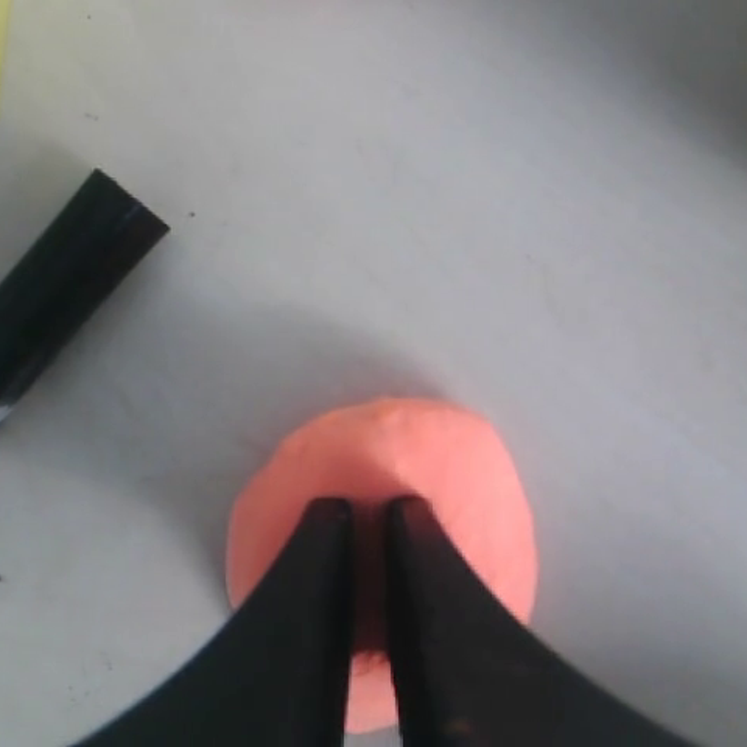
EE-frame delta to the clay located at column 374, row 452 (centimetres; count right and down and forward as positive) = +0.0, -1.5, +0.7
